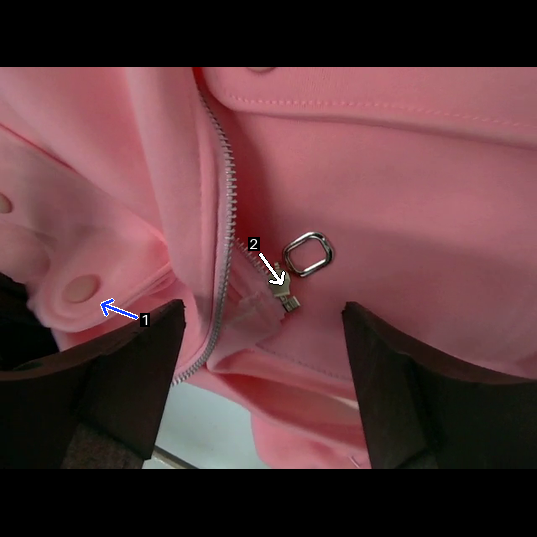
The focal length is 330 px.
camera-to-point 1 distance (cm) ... 16.7
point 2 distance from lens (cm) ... 15.0
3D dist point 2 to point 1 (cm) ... 9.3
